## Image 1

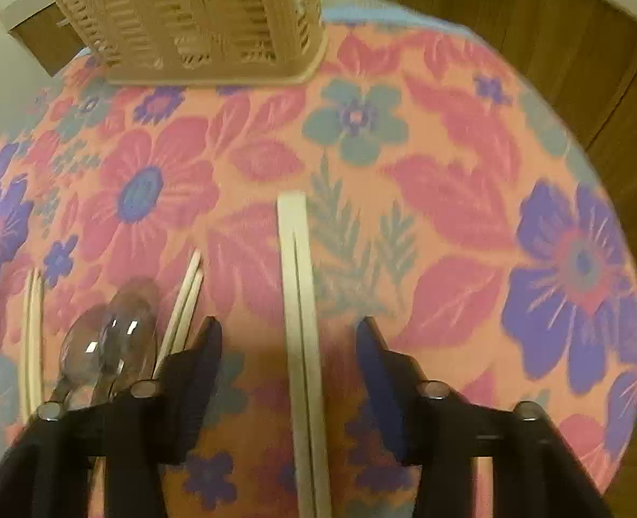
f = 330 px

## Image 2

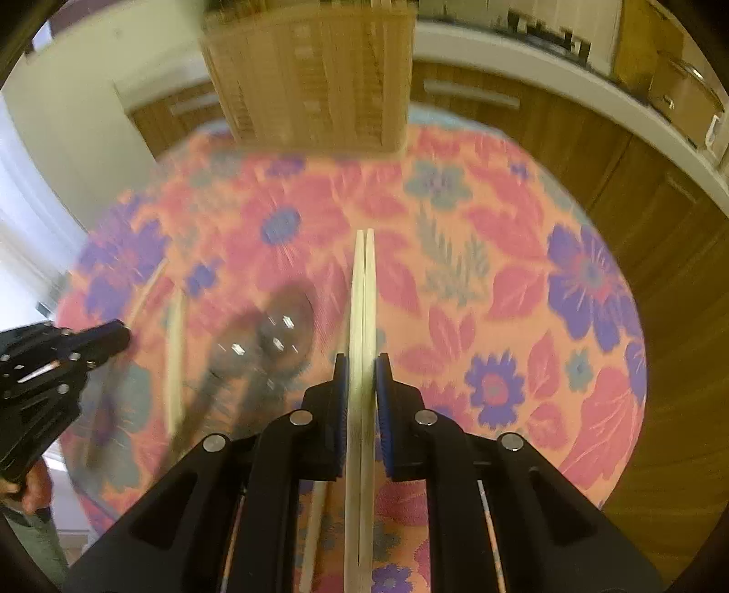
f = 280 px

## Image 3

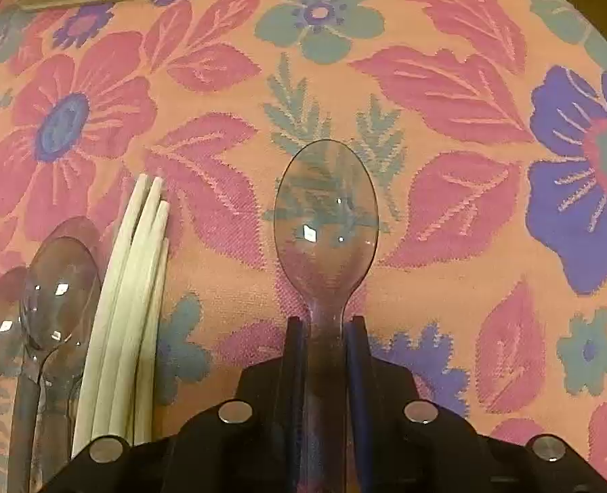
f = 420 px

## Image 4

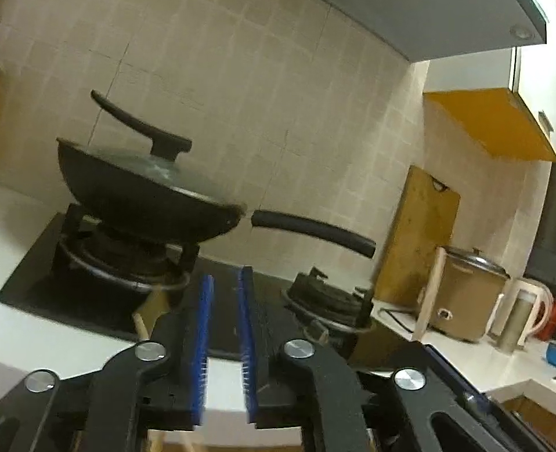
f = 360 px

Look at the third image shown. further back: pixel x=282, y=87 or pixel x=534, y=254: pixel x=282, y=87
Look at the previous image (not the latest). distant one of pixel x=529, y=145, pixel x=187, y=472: pixel x=529, y=145
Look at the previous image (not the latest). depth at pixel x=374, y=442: 7.0 cm
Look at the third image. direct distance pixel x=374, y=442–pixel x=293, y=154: 10.9 cm
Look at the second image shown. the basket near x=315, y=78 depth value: 17.1 cm
